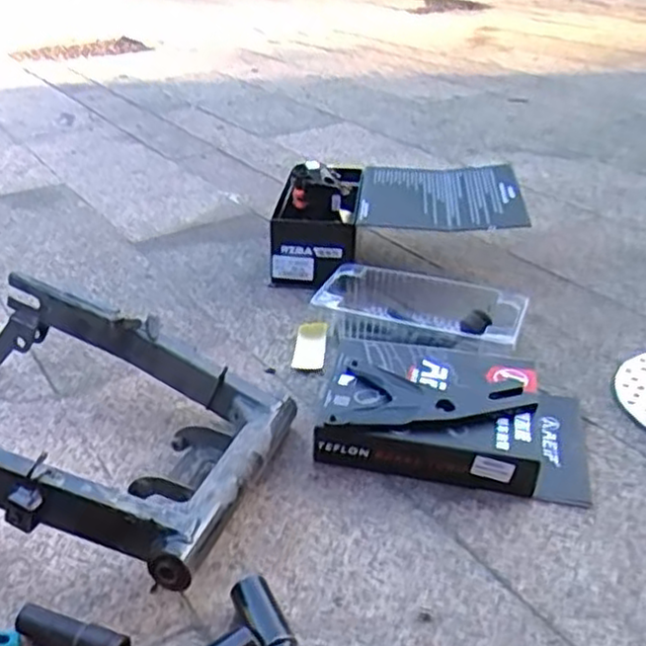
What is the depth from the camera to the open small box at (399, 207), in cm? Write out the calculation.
Edge pixels: (269, 223), (530, 223)
Actual size parallel to the image plane ≈ 33.1 cm
Apparent size = 530 - 269 = 261 px
Focal length ≈ 730 px
Distance from the camera = focal length × actual size / apparent size = 730 × 33.1 / 261 = 92.6 cm
